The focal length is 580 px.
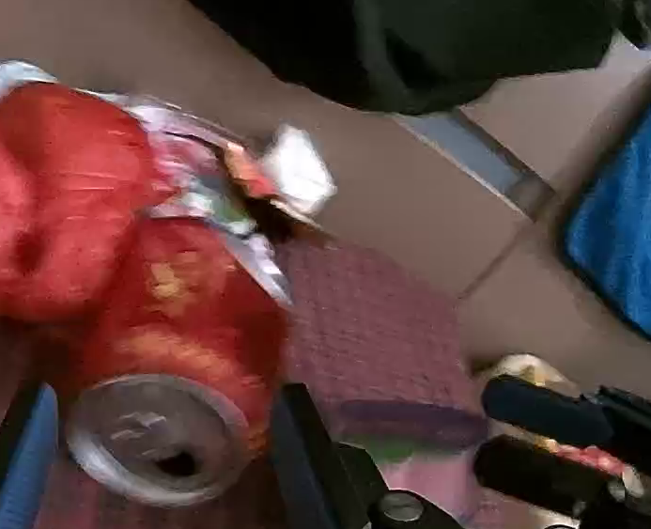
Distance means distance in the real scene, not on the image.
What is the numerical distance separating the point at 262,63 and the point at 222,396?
0.692 ft

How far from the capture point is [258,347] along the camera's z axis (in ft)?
0.599

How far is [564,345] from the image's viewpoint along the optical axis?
0.534 m

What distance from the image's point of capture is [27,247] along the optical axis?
166 millimetres

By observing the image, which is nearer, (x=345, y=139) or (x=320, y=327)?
(x=320, y=327)

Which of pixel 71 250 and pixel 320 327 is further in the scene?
pixel 320 327

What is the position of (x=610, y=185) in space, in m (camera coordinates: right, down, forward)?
(0.224, -0.056, 0.405)

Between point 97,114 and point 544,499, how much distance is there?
0.205 meters

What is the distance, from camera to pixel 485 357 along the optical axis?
1.710 ft

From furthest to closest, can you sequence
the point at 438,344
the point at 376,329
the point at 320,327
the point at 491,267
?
the point at 491,267, the point at 438,344, the point at 376,329, the point at 320,327

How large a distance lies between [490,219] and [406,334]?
0.385ft

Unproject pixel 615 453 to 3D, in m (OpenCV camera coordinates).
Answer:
(0.132, 0.080, 0.221)

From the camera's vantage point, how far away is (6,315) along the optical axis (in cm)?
17.5

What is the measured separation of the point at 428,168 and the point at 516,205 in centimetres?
8.6

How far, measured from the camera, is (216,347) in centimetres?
16.7

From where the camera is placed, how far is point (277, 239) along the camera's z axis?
348 mm

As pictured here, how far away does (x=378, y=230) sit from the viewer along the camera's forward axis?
0.419 metres

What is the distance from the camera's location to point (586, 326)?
1.718ft

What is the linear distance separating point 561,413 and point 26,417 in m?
0.201

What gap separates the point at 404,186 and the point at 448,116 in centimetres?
5.8

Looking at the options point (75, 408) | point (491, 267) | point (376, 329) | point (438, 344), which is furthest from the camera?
point (491, 267)

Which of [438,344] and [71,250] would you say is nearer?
[71,250]

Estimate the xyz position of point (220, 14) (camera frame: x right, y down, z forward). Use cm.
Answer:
(-5.2, -13.7, 29.2)
